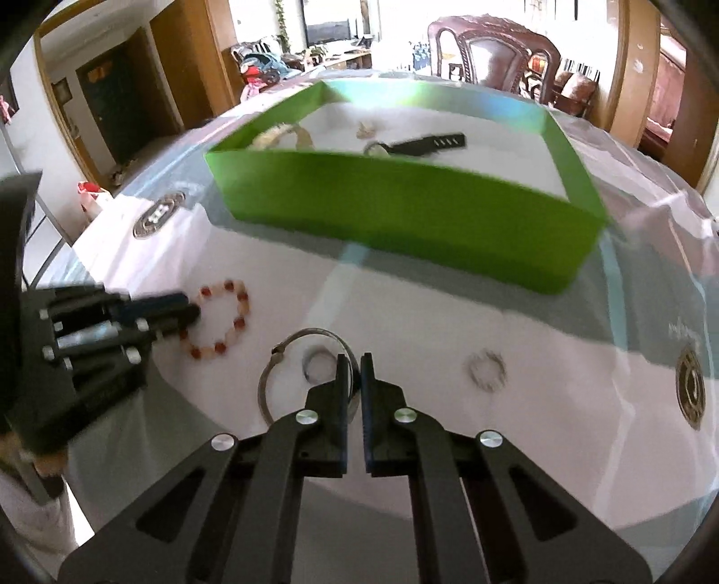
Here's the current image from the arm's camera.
the watch at (422, 146) minus the spot at pixel (389, 227) depth	72mm.
depth at the spot at pixel (561, 417)	112mm.
the spot at pixel (200, 219) distance to camera	228mm.
